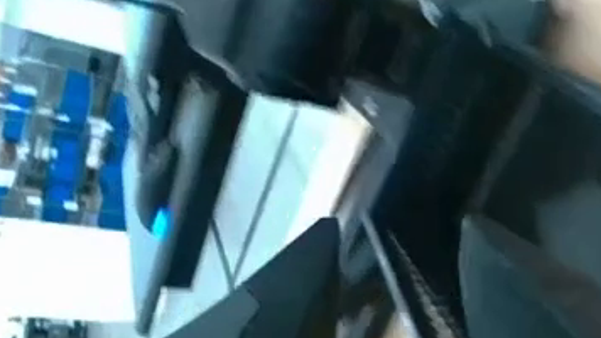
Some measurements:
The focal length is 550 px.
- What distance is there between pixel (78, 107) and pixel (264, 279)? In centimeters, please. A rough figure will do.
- Looks like 422 centimeters.
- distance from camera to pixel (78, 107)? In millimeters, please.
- Close to 3987 millimeters.
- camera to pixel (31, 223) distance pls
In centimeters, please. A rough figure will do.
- Roughly 361 centimeters from the viewpoint.
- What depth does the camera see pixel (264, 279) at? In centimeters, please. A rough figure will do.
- 8 centimeters or so.
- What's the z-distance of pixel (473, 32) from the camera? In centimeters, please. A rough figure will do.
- About 26 centimeters.
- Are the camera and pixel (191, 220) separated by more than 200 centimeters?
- No
